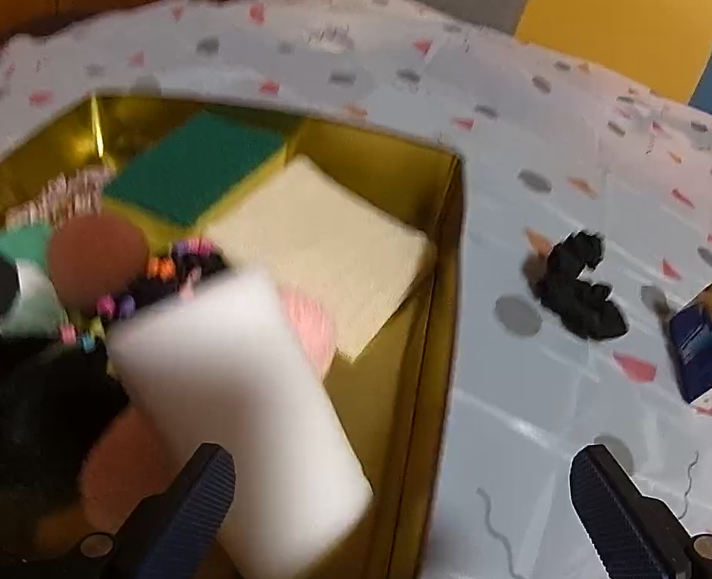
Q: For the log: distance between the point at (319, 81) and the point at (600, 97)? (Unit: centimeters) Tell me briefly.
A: Somewhere around 48.8 cm.
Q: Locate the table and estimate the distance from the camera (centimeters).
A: (557, 471), 19.5 cm
